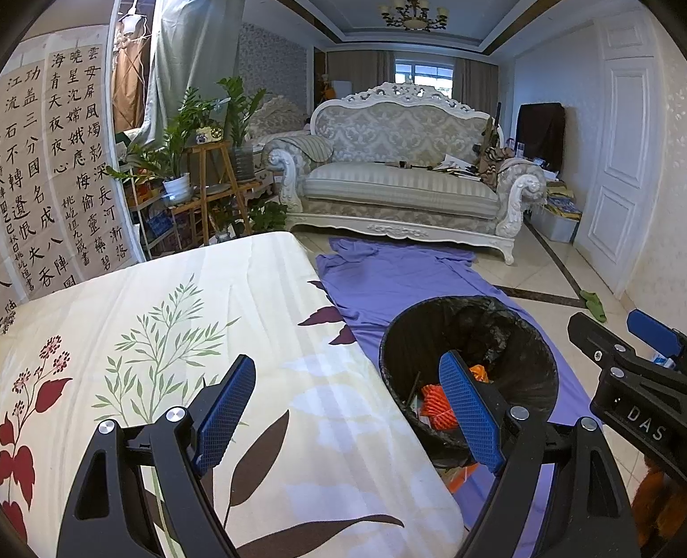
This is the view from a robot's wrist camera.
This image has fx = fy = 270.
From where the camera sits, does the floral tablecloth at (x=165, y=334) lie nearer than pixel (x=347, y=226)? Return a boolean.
True
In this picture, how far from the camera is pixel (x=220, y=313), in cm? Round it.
Around 30 centimetres.
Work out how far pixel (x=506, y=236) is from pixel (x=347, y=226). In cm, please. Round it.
Around 106 centimetres.
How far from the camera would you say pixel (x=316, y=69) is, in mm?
Around 4149 millimetres.
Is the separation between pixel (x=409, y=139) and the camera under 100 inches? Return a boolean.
True
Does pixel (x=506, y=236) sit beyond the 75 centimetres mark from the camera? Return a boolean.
True
